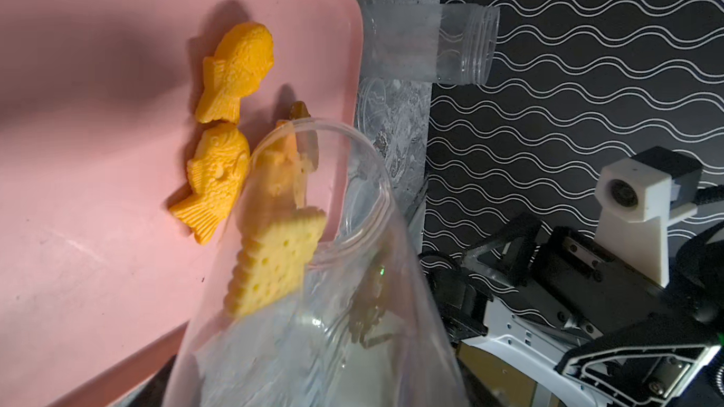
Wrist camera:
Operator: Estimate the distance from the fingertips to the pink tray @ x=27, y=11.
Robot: roughly 0.141 metres
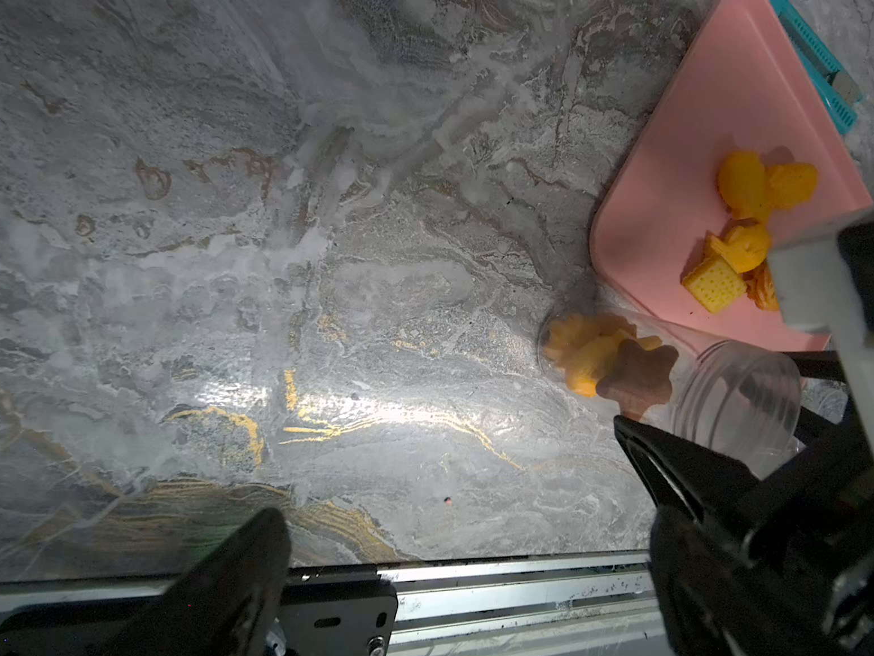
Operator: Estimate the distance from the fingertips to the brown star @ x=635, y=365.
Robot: roughly 0.147 metres
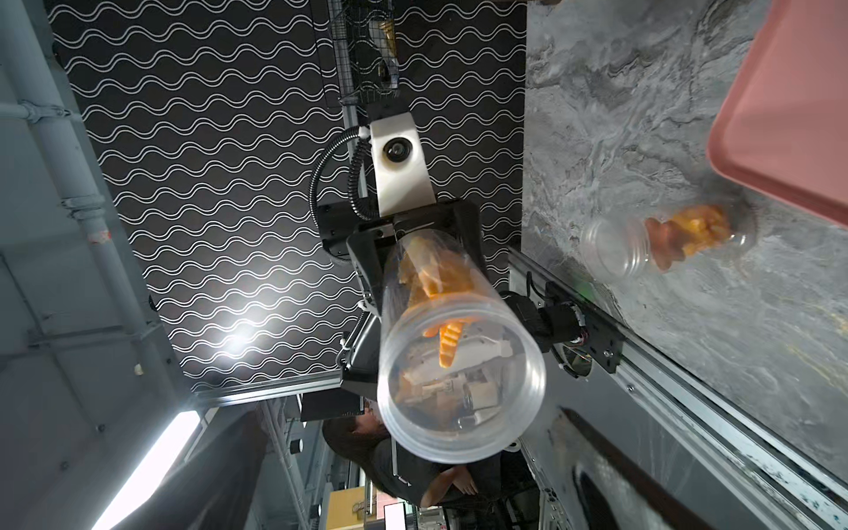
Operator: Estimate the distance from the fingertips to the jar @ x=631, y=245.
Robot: roughly 0.270 metres
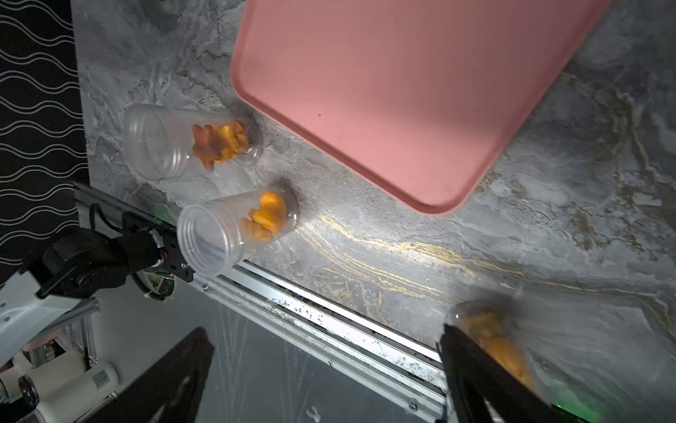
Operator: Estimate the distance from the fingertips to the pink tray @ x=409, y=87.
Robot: roughly 0.221 metres
